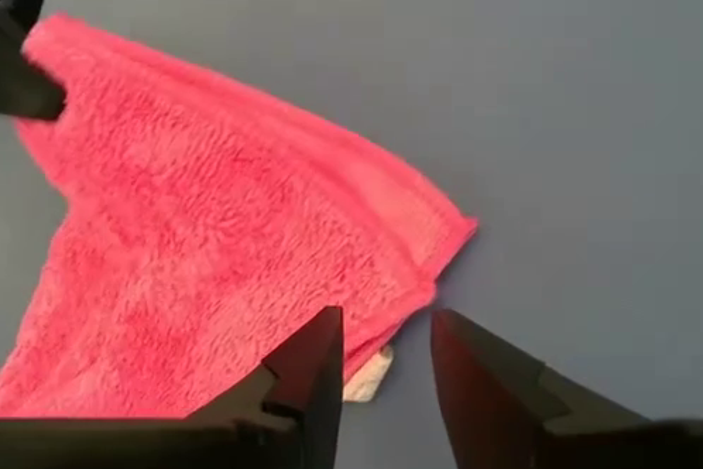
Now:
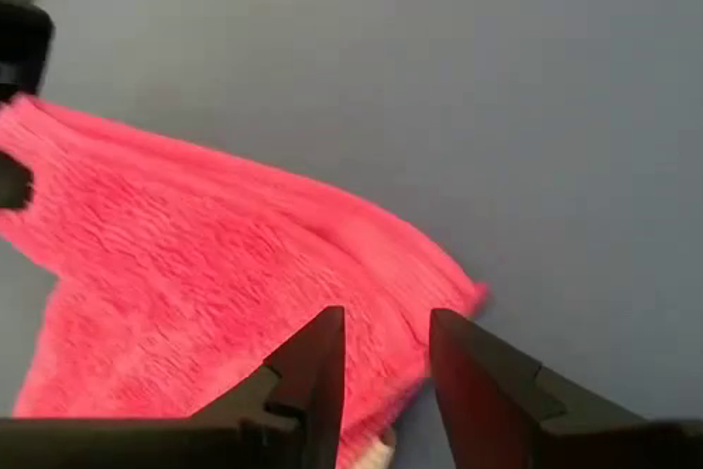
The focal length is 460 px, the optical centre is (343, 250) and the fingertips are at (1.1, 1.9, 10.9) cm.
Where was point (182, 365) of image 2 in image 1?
[188, 292]
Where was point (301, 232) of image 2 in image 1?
[305, 170]
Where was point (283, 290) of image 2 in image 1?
[289, 226]
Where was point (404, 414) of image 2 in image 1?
[402, 333]
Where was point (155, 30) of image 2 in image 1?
out of view
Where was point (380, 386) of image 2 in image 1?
[380, 311]
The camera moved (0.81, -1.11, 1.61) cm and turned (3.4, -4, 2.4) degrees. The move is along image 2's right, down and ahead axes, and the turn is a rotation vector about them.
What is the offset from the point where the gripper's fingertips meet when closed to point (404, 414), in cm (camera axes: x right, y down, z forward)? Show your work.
In image 1: (402, 333)
Lens distortion: small
With the camera's turn undone = (402, 333) rotated by (-3.4, 4, -2.4) degrees = (440, 359)
Shift in y = 359 − 414 = -55 px
Pixels from centre = 359 − 250 = 109 px
Depth = (focal length × move down − pixels from centre × move ahead) ÷ shift = (460 × (-1.11) − 109 × 1.61) ÷ (-55) = (-510.6 − 175.49) ÷ (-55) = -686.09 ÷ (-55) = 12.5 cm
Right of the camera = (x − centre x) × depth ÷ focal length = (404 − 343) × 12.5 ÷ 460 = 1.7 cm
Down from the camera = (y − centre y) × depth ÷ focal length = (414 − 250) × 12.5 ÷ 460 = 4.5 cm
From the fingertips = (right, down, depth) − fingertips = (1.7, 4.5, 12.5) − (1.1, 1.9, 10.9) = (0.6, 2.6, 1.6) cm
Between the fingers? no
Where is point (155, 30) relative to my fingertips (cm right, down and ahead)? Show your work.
In image 1: out of view, so can't triangulate
Depth by eye ≈ 25.3 cm
Right of the camera = (x − centre x) × depth ÷ focal length = (155 − 343) × 25.3 ÷ 460 = -10.3 cm
Down from the camera = (y − centre y) × depth ÷ focal length = (30 − 250) × 25.3 ÷ 460 = -12.1 cm
From the fingertips = (right, down, depth) − fingertips = (-10.3, -12.1, 25.3) − (1.1, 1.9, 10.9) = (-11.4, -14.0, 14.4) cm
Between the fingers? no
